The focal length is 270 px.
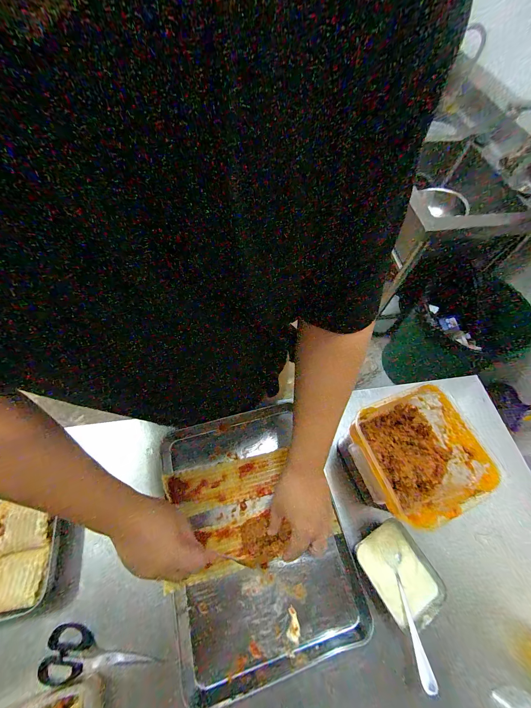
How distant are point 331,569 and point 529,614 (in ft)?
1.186

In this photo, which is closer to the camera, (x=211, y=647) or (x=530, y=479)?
(x=211, y=647)

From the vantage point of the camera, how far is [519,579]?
0.503 meters

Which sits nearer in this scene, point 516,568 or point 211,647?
point 211,647

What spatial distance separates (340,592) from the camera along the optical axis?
0.446 m

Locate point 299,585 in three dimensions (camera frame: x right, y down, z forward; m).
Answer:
(0.058, 0.395, 0.458)

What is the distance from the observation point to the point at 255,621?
1.425 ft

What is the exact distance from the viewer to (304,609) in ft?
1.453

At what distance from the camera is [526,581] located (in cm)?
49.5

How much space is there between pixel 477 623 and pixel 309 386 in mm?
554

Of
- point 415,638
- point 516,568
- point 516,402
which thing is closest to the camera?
point 415,638

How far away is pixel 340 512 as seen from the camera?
49.7 cm

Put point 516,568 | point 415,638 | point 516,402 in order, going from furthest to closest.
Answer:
point 516,402 > point 516,568 > point 415,638

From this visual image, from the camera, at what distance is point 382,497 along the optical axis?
406 millimetres

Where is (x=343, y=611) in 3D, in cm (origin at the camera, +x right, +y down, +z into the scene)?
(12.6, 41.8, 43.4)

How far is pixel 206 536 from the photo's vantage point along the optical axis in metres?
0.486

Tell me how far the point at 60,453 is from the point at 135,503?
0.122 metres

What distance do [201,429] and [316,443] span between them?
0.910 feet

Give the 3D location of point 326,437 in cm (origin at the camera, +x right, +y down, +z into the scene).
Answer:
(8.9, 12.1, 38.8)

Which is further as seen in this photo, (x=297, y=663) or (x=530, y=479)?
(x=530, y=479)

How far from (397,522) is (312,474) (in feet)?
0.739

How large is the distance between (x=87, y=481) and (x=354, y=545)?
1.456ft

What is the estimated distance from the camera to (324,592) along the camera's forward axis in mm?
450
